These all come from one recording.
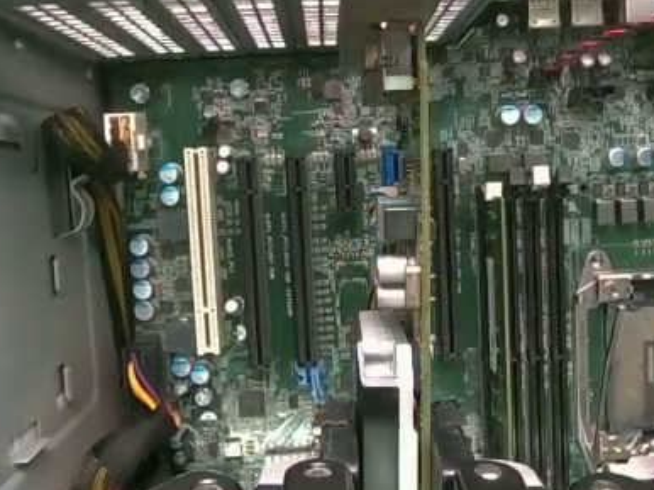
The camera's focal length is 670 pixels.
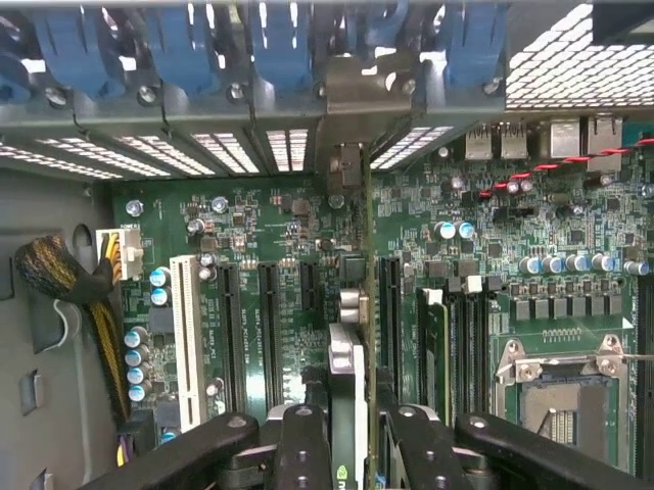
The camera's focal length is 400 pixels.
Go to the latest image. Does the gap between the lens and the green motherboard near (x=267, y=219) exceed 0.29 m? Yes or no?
no

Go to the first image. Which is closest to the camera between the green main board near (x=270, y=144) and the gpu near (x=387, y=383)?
The gpu is the nearer one.

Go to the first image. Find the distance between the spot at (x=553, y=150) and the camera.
0.286 m, roughly.

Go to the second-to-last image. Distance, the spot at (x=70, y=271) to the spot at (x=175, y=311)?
About 0.056 m.

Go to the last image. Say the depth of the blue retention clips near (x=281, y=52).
The blue retention clips near (x=281, y=52) sits about 0.082 m away.

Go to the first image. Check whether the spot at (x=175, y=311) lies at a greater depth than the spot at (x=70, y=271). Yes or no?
yes

